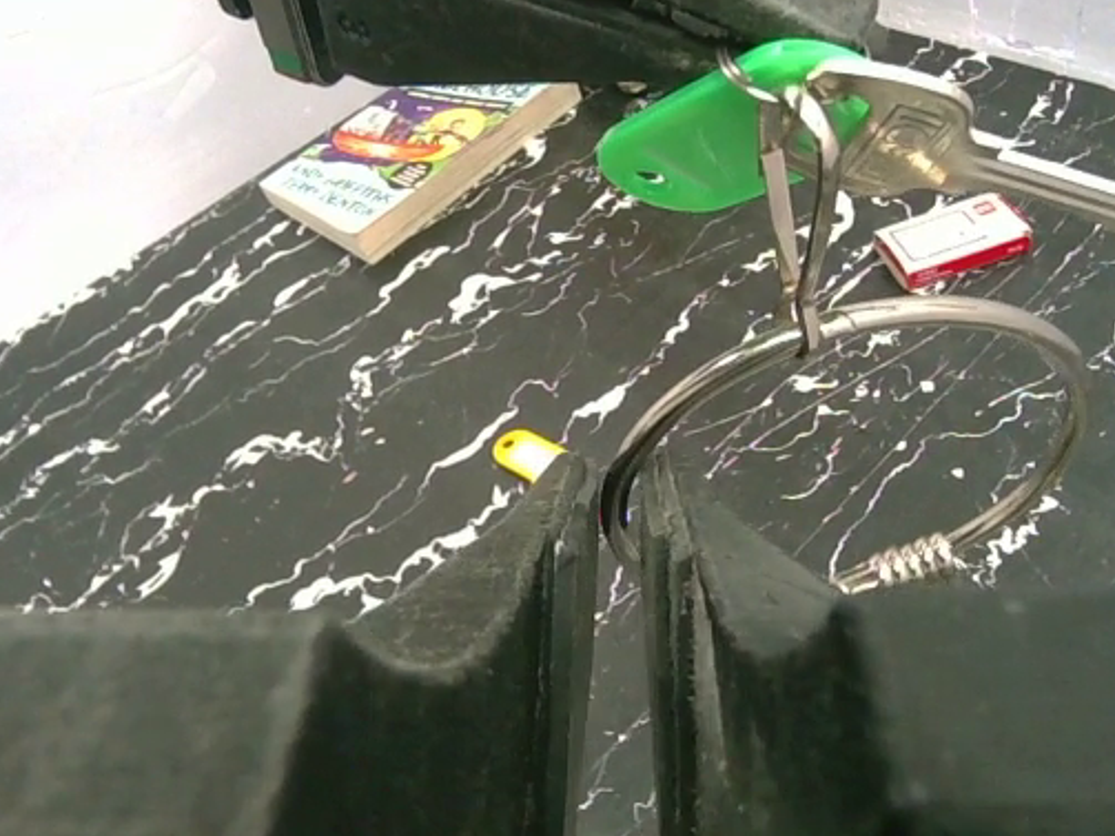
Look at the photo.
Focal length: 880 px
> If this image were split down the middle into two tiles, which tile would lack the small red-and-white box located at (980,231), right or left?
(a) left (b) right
(a)
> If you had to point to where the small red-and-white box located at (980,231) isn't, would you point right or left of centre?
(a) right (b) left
(b)
